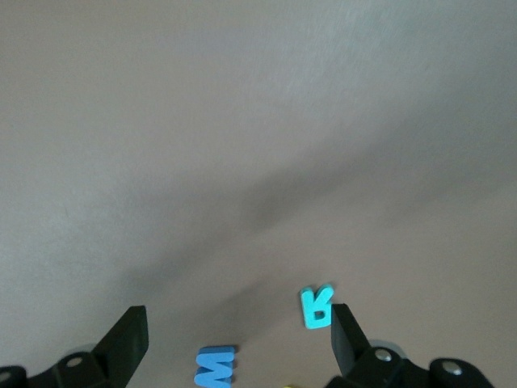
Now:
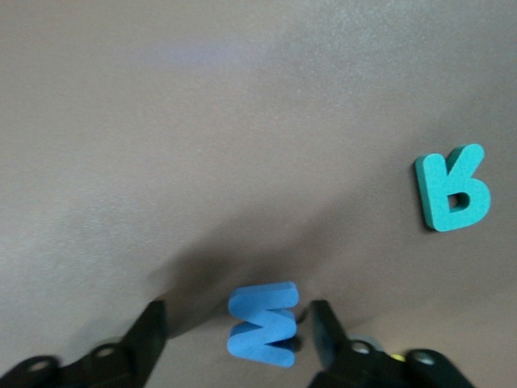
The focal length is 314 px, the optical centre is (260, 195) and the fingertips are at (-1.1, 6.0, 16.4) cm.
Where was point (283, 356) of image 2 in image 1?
[224, 386]
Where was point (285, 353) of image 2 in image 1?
[225, 384]
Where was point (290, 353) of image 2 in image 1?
[228, 384]
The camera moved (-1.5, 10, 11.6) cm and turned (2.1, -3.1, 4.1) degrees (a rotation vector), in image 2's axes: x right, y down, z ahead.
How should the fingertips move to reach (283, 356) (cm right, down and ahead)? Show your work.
In image 1: (224, 386)
Lens distortion: small
Corrected for the turn = (224, 386) rotated by (-2.1, 3.1, -4.1) degrees = (255, 403)
Shift in y = 403 - 356 = 47 px
Pixels from centre = 403 - 195 = 208 px
Depth = (focal length × move down - pixels from centre × move ahead) / shift = (314 × 10 - 208 × 11.6) / 47 = (3140 - 2412.8) / 47 = 727.2 / 47 = 15.5 cm
Right of the camera ≈ 1.1 cm
Down from the camera ≈ 8.1 cm
Offset = (right, down, depth) - fingertips = (1.1, 8.1, 15.5) - (-1.1, 6.0, 16.4) = (2.2, 2.1, -0.9) cm
Would closing now pinch that exact spot? no
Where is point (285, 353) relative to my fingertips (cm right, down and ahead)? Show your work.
In image 1: (225, 384)
Lens distortion: small
Corrected for the turn = (225, 384) rotated by (-2.1, 3.1, -4.1) degrees = (256, 401)
Shift in y = 401 - 353 = 48 px
Pixels from centre = 401 - 195 = 206 px
Depth = (focal length × move down - pixels from centre × move ahead) / shift = (314 × 10 - 206 × 11.6) / 48 = (3140 - 2389.6) / 48 = 750.4 / 48 = 15.6 cm
Right of the camera = (x - centre x) × depth / focal length = (285 - 260) × 15.6 / 314 = 1.2 cm
Down from the camera = (y - centre y) × depth / focal length = (353 - 195) × 15.6 / 314 = 7.8 cm
Offset = (right, down, depth) - fingertips = (1.2, 7.8, 15.6) - (-1.1, 6.0, 16.4) = (2.3, 1.8, -0.8) cm
Would closing now pinch that exact spot? no
